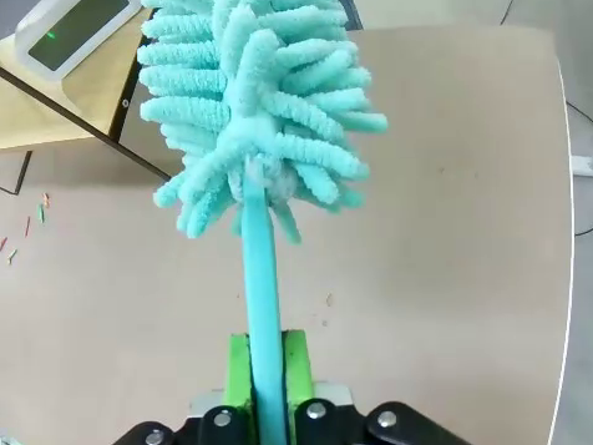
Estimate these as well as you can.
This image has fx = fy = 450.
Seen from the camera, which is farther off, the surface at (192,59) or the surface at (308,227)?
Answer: surface at (308,227)
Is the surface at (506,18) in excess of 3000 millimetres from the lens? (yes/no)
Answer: No.
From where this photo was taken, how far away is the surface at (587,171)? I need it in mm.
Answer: 1045
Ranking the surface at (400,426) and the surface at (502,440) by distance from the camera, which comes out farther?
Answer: surface at (502,440)
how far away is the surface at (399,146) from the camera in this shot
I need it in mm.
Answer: 458
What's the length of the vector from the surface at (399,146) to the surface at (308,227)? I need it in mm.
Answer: 128
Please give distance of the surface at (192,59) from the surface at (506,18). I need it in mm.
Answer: 1496
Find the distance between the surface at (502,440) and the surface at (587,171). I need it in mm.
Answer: 988
